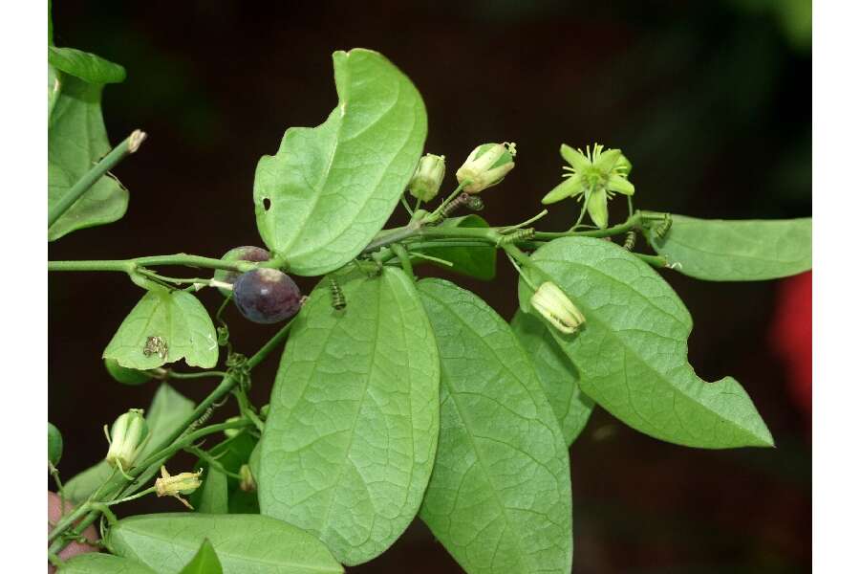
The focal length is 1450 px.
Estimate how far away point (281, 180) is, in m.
0.27
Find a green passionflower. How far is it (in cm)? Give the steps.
Position in the image: (592, 179)
Endpoints: (541, 200), (630, 165)
Span in pixels = √((630 - 541)² + (200 - 165)²) = 96 px
Actual span ≈ 1.9 cm
Distance = focal length · actual span / span in pixels = 1450 · 1.9 / 96 = 28.7 cm
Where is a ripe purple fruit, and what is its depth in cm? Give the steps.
Position in the image: (267, 296)
Endpoints: (233, 290), (301, 301)
Span in pixels = √((301 - 233)² + (301 - 290)²) = 69 px
Actual span ≈ 1.2 cm
Distance = focal length · actual span / span in pixels = 1450 · 1.2 / 69 = 25.2 cm
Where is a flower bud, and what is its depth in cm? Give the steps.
Position in the image: (127, 438)
Endpoints: (117, 466), (139, 408)
Span in pixels = √((139 - 117)² + (466 - 408)²) = 62 px
Actual span ≈ 1.2 cm
Distance = focal length · actual span / span in pixels = 1450 · 1.2 / 62 = 28.1 cm
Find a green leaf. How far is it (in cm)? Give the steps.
Position in the image: (354, 416)
Endpoints: (334, 554), (383, 270)
Span in pixels = √((383 - 334)² + (554 - 270)²) = 288 px
Actual span ≈ 5.2 cm
Distance = focal length · actual span / span in pixels = 1450 · 5.2 / 288 = 26.2 cm
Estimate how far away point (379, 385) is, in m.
0.27
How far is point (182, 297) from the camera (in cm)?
26.5
